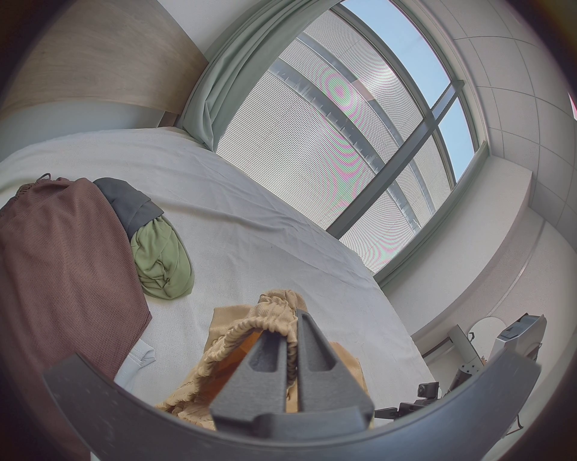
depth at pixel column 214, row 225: 39.0 centimetres
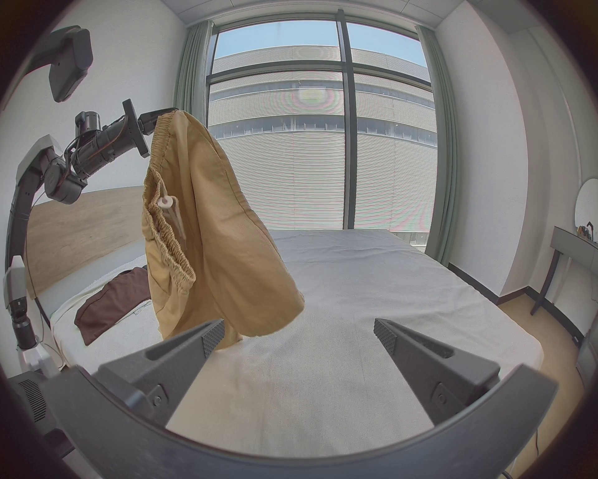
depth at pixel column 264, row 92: 120.2 centimetres
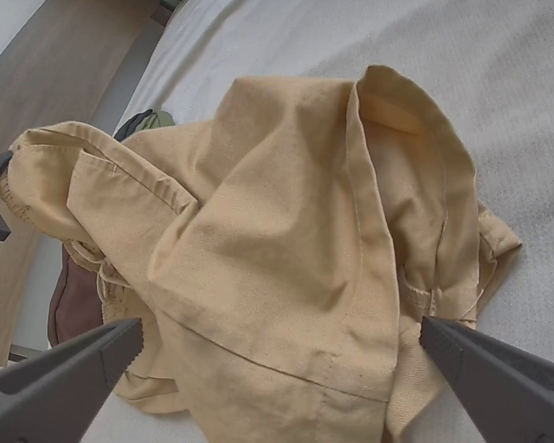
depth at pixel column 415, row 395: 8.7 centimetres
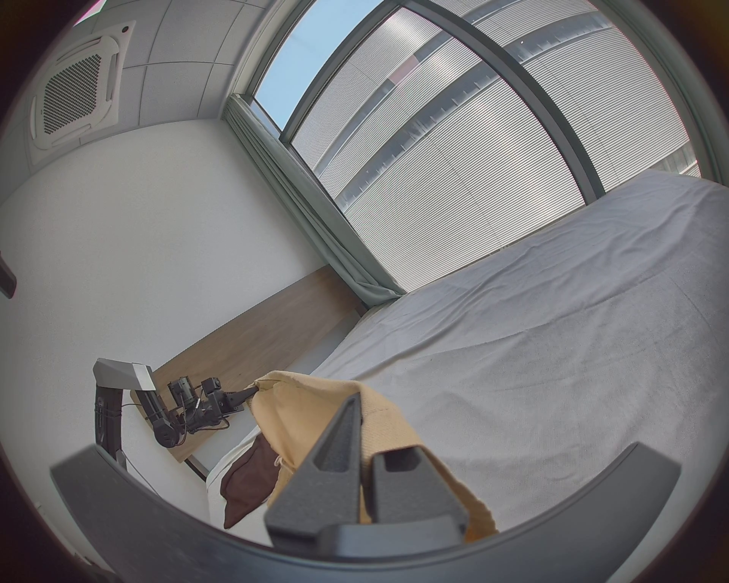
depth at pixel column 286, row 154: 124.8 centimetres
